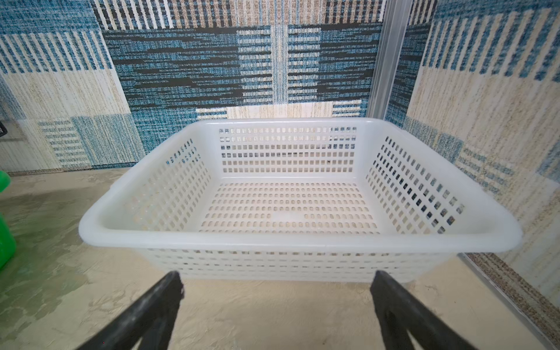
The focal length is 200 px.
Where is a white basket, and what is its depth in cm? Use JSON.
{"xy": [308, 199], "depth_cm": 32.7}
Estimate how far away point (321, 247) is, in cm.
13.4
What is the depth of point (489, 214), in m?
0.155
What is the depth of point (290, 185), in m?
0.362
